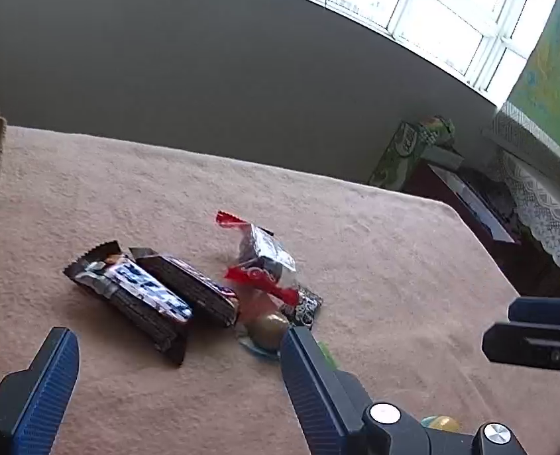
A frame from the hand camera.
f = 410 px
Depth to the spot at pixel 48,402, please. -> I'd estimate 3.0 inches.
Need to know if the spot at pixel 464,332 is further from the camera than the spot at pixel 16,232. Yes or no? -> yes
Can you tell how much farther the camera is from the spot at pixel 530,236 than from the spot at pixel 253,130? -> Depth difference is 11.3 inches.
farther from camera: the spot at pixel 319,287 or the spot at pixel 229,18? -> Looks like the spot at pixel 229,18.
From the spot at pixel 48,402, how far is the spot at pixel 229,18? -> Roughly 31.0 inches.
